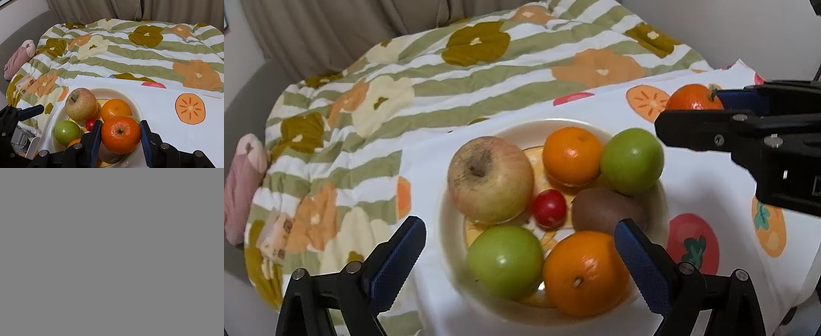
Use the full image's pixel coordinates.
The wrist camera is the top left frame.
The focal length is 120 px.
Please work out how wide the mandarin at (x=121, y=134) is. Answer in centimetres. 3.6 cm or so.
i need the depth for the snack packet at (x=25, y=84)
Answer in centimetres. Approximately 60.4 cm.
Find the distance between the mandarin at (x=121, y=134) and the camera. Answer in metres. Around 0.096 m.
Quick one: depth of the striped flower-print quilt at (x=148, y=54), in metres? Close to 0.654 m.
